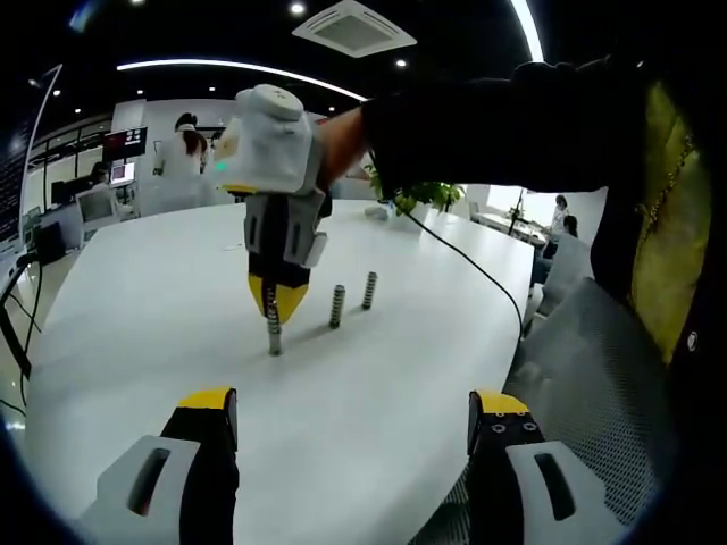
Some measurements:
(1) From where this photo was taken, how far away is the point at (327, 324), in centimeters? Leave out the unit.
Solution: 32.0
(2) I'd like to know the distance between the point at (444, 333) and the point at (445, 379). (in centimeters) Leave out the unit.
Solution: 9.8
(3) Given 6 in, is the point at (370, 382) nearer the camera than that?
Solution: No.
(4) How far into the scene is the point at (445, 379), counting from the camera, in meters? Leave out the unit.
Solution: 0.254
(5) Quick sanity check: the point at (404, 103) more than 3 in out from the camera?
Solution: Yes.
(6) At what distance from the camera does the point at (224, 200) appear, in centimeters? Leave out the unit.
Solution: 235.9
